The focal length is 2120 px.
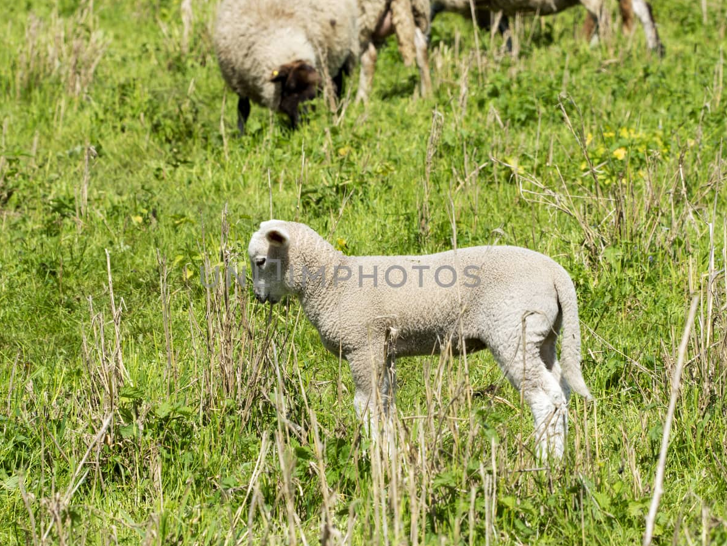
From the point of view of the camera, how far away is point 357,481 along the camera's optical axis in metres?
6.29

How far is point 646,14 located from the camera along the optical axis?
19.8 metres

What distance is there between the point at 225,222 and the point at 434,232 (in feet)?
11.3

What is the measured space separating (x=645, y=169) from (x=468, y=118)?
3244 mm

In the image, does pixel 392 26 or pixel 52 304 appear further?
pixel 392 26

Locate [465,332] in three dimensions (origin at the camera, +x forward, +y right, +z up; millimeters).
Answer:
(7368, 353, -207)

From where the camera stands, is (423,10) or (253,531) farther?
(423,10)

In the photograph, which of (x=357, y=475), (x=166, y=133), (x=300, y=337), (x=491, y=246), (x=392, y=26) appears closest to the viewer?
(x=357, y=475)

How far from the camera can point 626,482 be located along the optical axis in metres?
6.54

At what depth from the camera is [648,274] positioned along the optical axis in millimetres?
9993

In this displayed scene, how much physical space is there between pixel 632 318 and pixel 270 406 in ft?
7.93

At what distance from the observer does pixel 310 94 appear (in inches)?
622

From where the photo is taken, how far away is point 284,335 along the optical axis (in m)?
8.11

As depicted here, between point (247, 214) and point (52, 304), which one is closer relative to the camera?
point (52, 304)

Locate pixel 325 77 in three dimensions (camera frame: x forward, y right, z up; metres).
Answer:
(15.39, -0.27, 1.42)

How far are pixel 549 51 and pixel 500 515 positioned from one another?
13.0m

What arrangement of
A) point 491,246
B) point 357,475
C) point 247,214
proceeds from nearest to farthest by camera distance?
point 357,475
point 491,246
point 247,214

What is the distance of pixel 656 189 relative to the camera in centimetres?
1057

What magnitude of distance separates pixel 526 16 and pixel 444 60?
424cm

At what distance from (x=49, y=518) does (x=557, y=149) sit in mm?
7496

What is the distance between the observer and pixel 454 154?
42.3 ft

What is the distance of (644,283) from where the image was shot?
32.7 feet

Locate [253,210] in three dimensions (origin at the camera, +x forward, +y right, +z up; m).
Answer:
(12.45, -0.65, 0.37)
